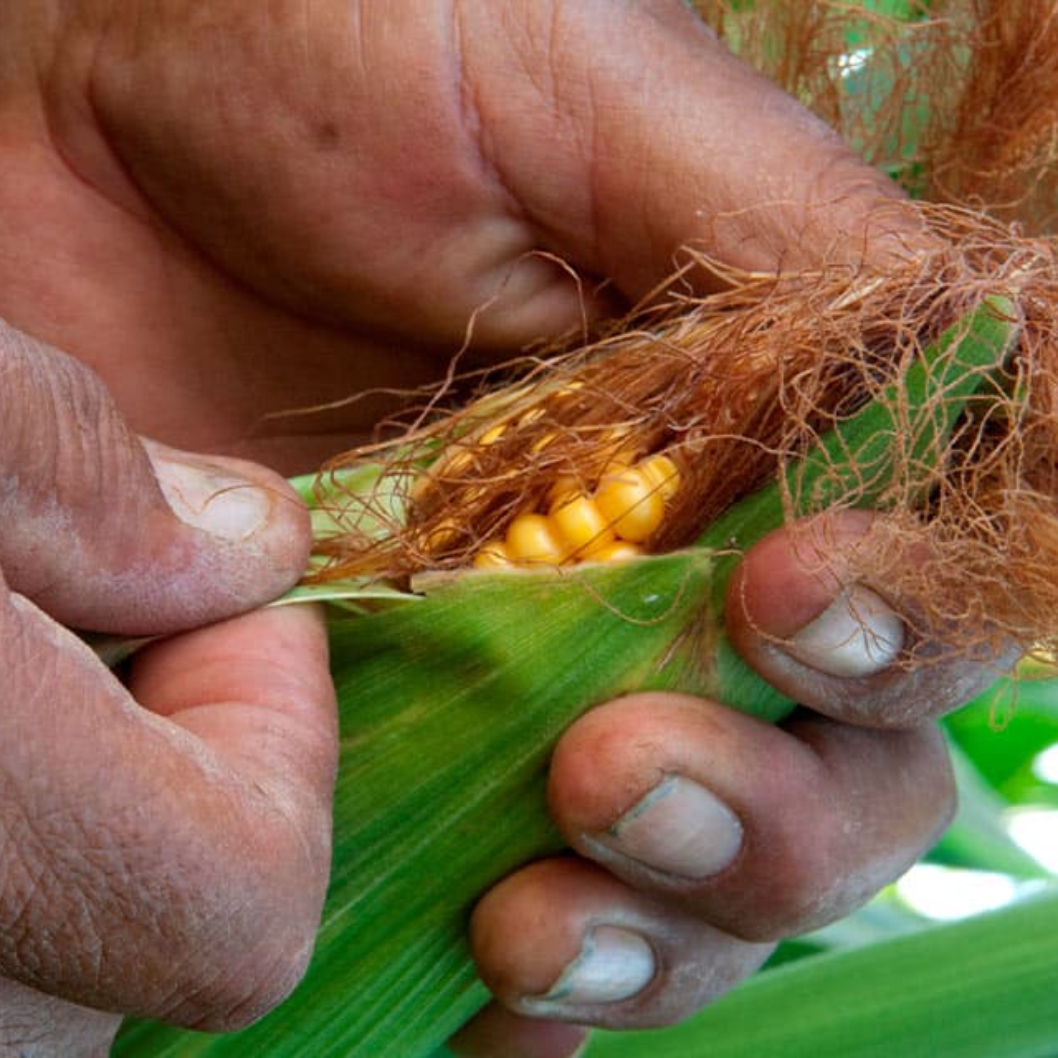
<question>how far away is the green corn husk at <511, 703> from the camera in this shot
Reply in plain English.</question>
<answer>The camera sees the green corn husk at <511, 703> at a depth of 0.300 meters.</answer>
